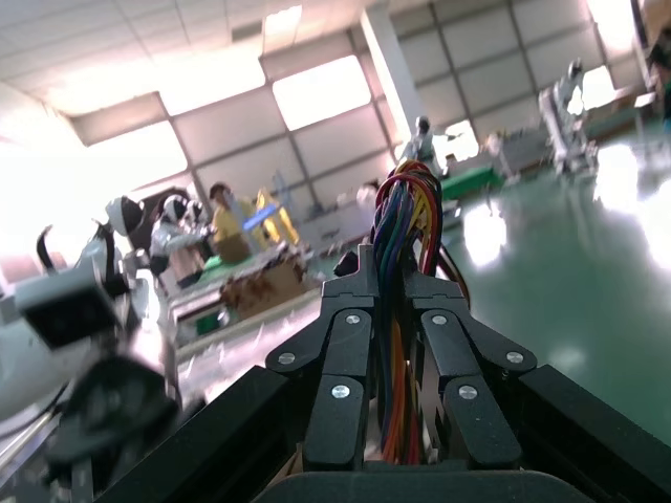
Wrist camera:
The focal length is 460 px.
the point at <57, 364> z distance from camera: 0.55 metres
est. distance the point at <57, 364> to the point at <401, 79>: 4.86 metres
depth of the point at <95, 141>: 4.83 metres
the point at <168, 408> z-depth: 0.31 metres
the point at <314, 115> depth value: 5.10 metres
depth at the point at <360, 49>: 5.11 metres
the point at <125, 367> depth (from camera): 0.33 metres
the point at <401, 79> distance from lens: 4.87 metres
